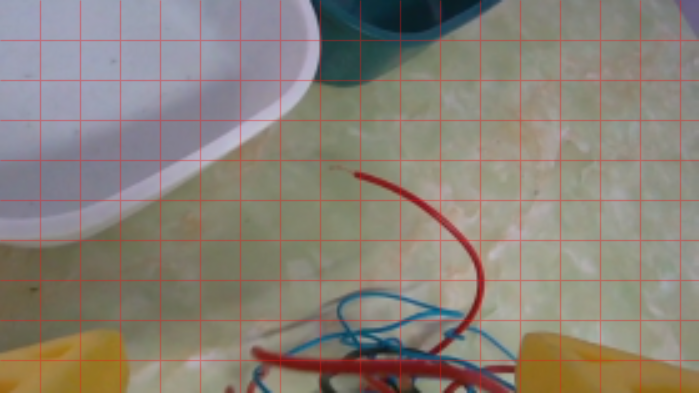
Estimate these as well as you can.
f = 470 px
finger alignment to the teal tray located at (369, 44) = right: 0.02 m, up: 0.02 m
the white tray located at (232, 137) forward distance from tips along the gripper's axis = 0.08 m
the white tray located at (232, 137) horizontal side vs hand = left
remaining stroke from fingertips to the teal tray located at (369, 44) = 0.15 m
